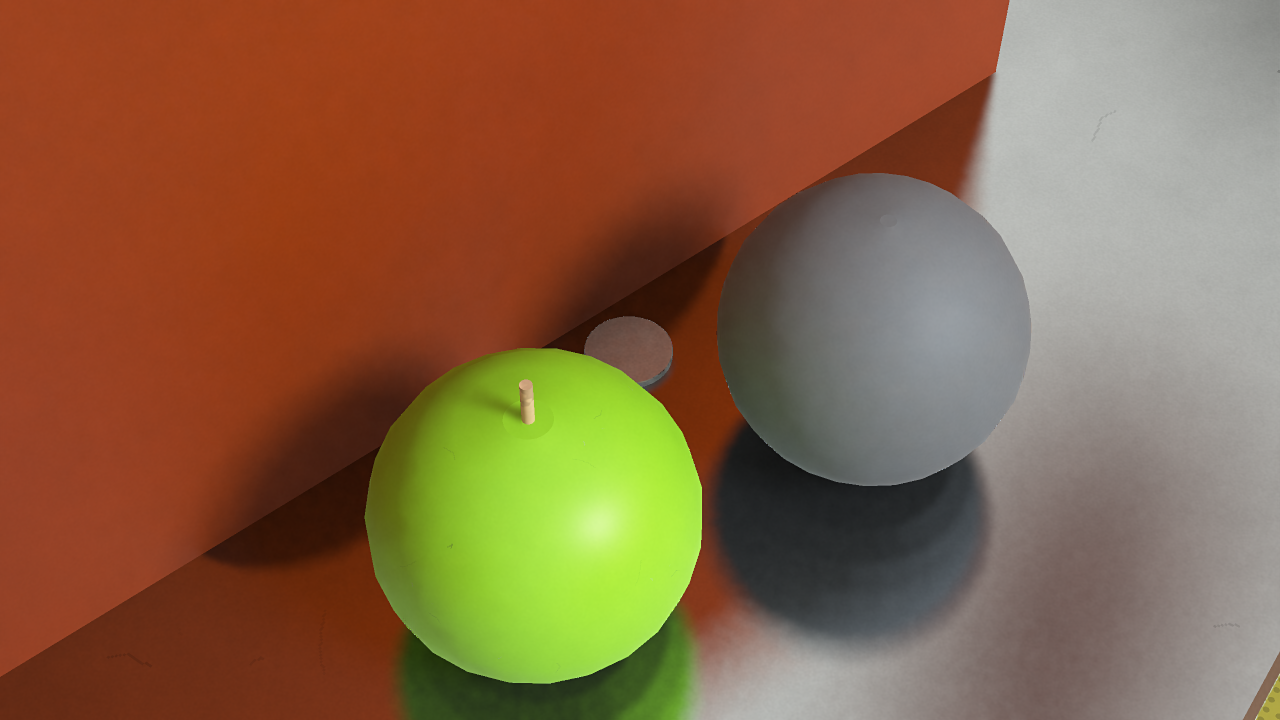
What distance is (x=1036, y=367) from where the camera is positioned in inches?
17.15

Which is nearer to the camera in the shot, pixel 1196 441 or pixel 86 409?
pixel 86 409

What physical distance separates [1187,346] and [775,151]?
10.8 centimetres

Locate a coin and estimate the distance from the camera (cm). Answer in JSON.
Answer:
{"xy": [632, 348], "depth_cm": 43.6}

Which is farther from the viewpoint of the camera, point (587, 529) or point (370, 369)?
point (370, 369)

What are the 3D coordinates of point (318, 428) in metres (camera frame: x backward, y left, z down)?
(-0.401, 0.069, 0.015)

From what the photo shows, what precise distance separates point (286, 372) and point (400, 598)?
0.058m

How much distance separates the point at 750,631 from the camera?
0.389 meters

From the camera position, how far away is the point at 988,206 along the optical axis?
0.469 metres

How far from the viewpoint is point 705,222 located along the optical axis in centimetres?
45.3

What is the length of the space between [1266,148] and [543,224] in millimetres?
200

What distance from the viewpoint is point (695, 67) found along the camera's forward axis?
16.16 inches

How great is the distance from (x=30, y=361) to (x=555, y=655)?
11.0cm

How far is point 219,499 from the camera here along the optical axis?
1.292ft

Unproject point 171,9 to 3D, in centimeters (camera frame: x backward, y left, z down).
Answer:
(-30.5, 7.7, -5.7)

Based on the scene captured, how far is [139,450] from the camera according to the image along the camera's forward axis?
0.367 meters

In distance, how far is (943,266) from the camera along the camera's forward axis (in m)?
0.369

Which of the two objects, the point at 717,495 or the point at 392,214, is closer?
the point at 392,214
